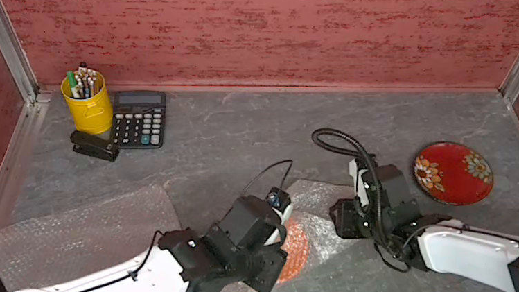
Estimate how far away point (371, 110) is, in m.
1.20
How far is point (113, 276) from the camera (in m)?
0.52
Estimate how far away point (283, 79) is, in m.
1.26
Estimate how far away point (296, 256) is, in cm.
92.8
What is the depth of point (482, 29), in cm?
112.4
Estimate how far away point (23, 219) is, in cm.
99.5
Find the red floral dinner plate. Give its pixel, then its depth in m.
(454, 174), 1.070 m
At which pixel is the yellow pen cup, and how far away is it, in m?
(91, 116), 1.086 m
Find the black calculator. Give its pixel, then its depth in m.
(138, 119), 1.141 m
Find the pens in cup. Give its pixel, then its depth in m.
(83, 82), 1.011 m
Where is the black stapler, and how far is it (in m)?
(99, 148), 1.083 m
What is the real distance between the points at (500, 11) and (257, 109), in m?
0.58
